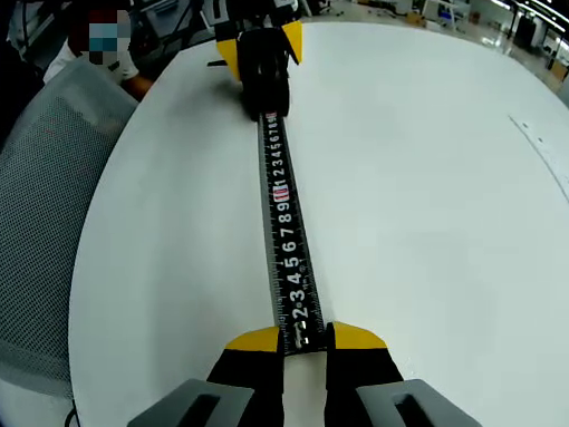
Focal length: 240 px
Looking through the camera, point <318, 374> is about 110 mm away.
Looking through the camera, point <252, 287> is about 142 mm away.
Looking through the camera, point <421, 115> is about 211 mm away.
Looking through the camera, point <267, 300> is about 137 mm away.
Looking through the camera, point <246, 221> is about 168 mm away.
